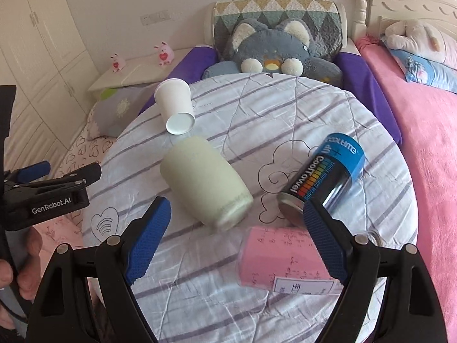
Input: I'd like to know the width of the white paper cup located at x=172, y=95.
Options: 5.9 cm | 3.3 cm | 10.4 cm | 1.9 cm
Output: 5.9 cm
Input: What depth would a depth sensor at the camera report for the blue-and-black can?
Options: 19.7 cm | 45.3 cm | 29.9 cm
Output: 19.7 cm
Input: How far would I have to move to get from the purple sheet located at x=360, y=80 to the blue-and-black can located at x=336, y=162 in a straight line?
Options: 151.4 cm | 61.6 cm | 96.6 cm
Output: 61.6 cm
Input: If you measured from the camera, would the white paper cup located at x=172, y=95 or the purple sheet located at x=360, y=80 be closer?
Options: the purple sheet | the white paper cup
Output: the white paper cup
